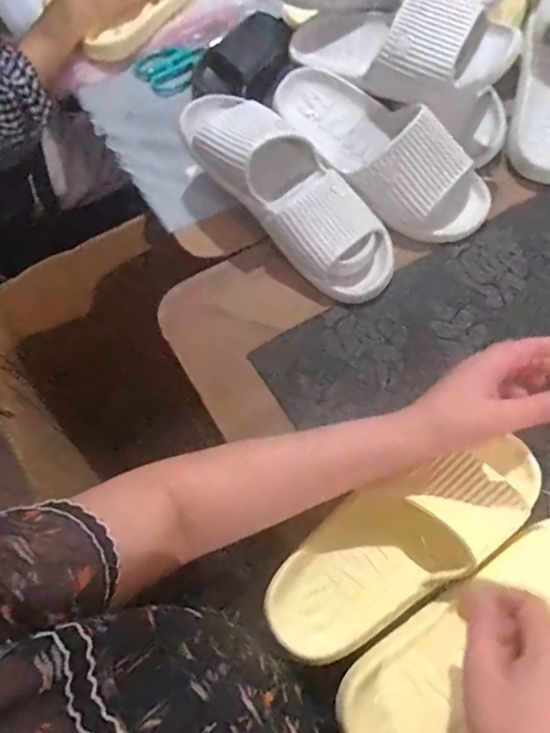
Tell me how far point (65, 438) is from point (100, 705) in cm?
51.6

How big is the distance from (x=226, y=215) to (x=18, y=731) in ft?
1.712

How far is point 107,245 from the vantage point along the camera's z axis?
66.8 centimetres

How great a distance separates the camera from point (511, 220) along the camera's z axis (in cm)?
61.7

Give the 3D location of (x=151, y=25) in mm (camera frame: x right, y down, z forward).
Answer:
(-171, -473, 740)

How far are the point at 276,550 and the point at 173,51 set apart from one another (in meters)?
0.662

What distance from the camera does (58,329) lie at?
69.1 cm

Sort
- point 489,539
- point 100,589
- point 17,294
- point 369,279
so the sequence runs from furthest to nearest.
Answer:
1. point 17,294
2. point 369,279
3. point 489,539
4. point 100,589

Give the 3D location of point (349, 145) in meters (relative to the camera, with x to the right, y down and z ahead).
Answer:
(0.086, -0.254, 0.615)

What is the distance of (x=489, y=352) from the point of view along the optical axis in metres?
0.419

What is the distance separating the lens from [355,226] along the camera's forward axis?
563 millimetres

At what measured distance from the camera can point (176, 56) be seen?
73.0 centimetres

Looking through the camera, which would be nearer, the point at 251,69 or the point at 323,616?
the point at 323,616

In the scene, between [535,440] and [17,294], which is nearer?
[535,440]

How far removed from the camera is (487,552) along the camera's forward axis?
417mm

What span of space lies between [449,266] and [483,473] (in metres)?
0.248

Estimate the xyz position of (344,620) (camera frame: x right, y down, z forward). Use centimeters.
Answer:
(5.5, 20.2, 42.5)

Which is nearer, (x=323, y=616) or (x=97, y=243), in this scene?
(x=323, y=616)

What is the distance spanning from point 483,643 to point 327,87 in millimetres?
569

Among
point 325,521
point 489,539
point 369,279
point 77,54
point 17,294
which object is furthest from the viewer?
point 77,54

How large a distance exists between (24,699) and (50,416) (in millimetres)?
525

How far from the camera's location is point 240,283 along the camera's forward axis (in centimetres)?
58.7

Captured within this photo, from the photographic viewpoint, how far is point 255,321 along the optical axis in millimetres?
564
